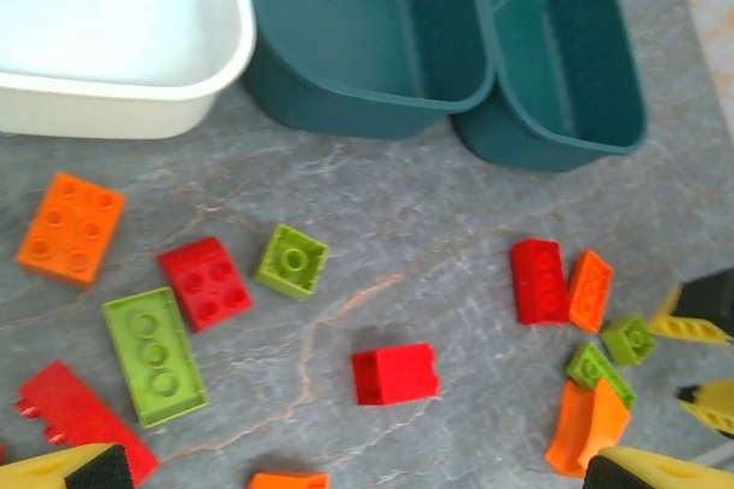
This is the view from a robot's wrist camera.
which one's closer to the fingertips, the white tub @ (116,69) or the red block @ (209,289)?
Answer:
the red block
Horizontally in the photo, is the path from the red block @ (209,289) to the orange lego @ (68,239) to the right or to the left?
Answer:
left
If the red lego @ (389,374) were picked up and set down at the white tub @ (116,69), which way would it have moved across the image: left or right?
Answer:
left
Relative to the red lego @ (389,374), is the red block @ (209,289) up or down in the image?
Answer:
up
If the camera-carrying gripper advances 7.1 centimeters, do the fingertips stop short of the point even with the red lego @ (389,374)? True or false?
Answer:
true
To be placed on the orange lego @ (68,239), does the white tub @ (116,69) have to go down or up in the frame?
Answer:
down
